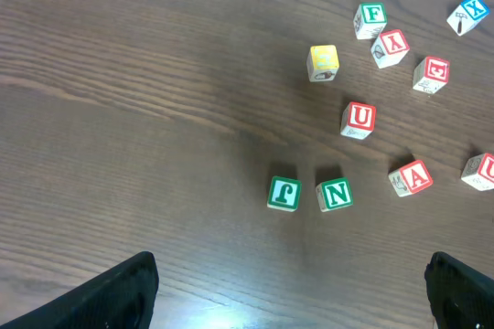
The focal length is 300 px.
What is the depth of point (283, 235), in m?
0.32
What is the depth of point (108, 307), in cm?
7.3
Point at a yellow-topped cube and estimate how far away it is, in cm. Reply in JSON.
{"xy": [322, 62], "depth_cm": 34.6}
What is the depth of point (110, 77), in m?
0.35
